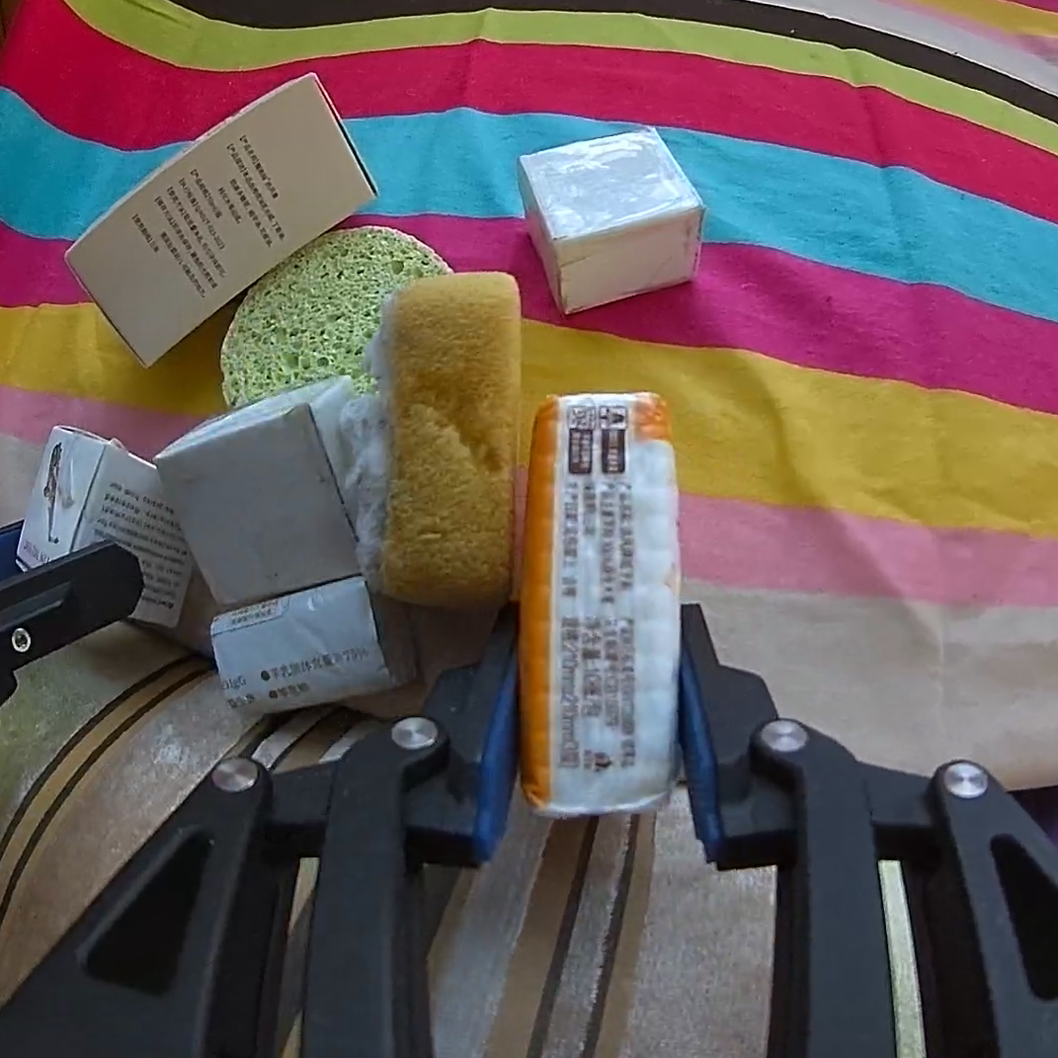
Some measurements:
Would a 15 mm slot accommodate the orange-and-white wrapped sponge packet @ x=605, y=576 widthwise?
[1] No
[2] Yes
1
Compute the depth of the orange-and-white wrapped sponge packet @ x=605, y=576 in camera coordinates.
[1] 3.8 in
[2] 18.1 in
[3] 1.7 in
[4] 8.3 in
1
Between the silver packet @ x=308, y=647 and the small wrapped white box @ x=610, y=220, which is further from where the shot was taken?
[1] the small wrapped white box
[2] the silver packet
1
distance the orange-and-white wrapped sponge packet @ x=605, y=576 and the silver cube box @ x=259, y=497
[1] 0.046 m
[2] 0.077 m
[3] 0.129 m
2
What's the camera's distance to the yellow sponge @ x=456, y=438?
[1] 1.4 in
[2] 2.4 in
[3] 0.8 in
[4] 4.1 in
4
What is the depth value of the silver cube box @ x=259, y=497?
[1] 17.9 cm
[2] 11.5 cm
2
